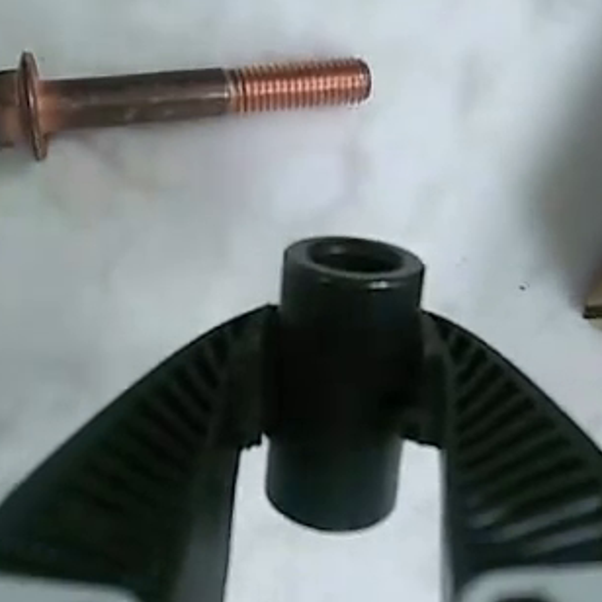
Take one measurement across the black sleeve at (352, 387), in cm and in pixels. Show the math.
Physical size ≈ 4.1 cm
Endpoints: (352, 237), (352, 530)
Apparent size = 530 - 237 = 293 px
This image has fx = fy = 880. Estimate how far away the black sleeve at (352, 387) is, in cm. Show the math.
Depth = focal length × physical size / apparent size = 880 × 4.1 / 293 = 12.3 cm
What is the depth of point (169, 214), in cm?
17.5
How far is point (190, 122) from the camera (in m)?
0.18
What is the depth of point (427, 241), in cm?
18.4
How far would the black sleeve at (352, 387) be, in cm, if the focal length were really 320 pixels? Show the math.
Depth = focal length × physical size / apparent size = 320 × 4.1 / 293 = 4.5 cm
